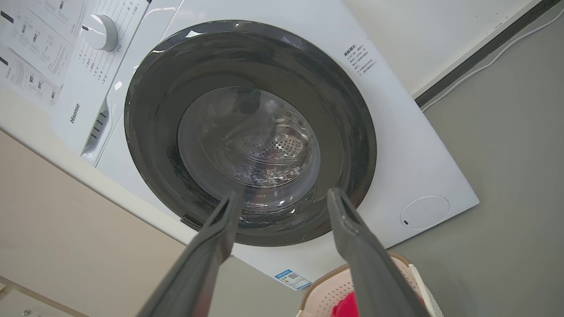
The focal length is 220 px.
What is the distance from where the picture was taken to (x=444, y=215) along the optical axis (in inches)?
17.30

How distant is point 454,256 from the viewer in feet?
1.435

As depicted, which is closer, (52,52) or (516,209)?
(516,209)

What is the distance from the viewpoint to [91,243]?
985mm

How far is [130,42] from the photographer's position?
0.330 m

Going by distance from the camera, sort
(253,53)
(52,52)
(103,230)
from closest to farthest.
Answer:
(253,53) < (52,52) < (103,230)

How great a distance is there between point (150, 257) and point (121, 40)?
108.0 centimetres

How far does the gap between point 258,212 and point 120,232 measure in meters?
0.946

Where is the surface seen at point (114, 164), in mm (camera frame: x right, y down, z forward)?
(-366, 9, 453)

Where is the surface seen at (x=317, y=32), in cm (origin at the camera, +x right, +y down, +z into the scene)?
(4.9, -18.0, 29.6)

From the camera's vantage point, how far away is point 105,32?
1.036ft

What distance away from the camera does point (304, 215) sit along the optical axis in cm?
44.4

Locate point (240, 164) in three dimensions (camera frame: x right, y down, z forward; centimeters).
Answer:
(-9.2, 1.0, 46.7)

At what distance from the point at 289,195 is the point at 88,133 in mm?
433

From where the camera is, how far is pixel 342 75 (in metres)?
0.287

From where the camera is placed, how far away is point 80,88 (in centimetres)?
37.8

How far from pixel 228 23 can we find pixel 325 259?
55.6 cm

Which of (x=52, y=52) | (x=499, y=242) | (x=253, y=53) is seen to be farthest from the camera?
(x=52, y=52)

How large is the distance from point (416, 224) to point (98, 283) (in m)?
1.396

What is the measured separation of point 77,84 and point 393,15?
803 millimetres

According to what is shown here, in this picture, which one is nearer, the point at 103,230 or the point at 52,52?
the point at 52,52

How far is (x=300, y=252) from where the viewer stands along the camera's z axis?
55.2cm

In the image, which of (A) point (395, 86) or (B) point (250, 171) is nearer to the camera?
(A) point (395, 86)
